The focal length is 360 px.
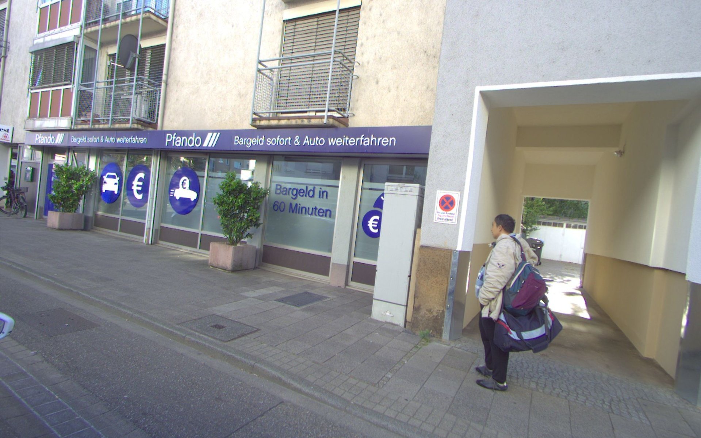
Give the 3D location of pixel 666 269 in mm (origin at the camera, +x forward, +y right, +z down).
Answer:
(4770, 4160, 516)

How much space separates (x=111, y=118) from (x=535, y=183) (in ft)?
45.3

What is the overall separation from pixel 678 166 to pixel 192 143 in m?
8.82

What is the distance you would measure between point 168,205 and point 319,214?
5.05 m

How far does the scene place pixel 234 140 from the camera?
7742 mm

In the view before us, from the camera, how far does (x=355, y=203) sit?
6.84 meters

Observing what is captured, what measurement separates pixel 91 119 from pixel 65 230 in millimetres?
3229

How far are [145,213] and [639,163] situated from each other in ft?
37.7

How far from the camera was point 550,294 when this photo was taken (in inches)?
121

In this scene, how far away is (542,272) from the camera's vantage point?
3199 mm

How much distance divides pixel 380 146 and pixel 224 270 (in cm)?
388

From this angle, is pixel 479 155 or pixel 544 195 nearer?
pixel 479 155

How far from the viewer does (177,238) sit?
30.6ft

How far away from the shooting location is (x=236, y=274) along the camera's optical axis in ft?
23.7

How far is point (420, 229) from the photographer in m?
4.99

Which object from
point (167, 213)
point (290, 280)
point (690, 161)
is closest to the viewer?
point (690, 161)

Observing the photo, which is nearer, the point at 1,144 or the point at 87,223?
the point at 87,223

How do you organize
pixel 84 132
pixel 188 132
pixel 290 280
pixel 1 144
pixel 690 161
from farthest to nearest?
pixel 1 144 > pixel 84 132 > pixel 188 132 > pixel 290 280 > pixel 690 161

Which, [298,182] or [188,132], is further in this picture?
[188,132]

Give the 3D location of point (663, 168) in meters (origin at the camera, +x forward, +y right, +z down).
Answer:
(4.91, 4.24, -0.79)

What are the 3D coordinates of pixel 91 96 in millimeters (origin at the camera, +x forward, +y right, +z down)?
(10312, -7456, -3651)

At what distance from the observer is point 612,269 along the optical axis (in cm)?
808

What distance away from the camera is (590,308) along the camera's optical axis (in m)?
8.48
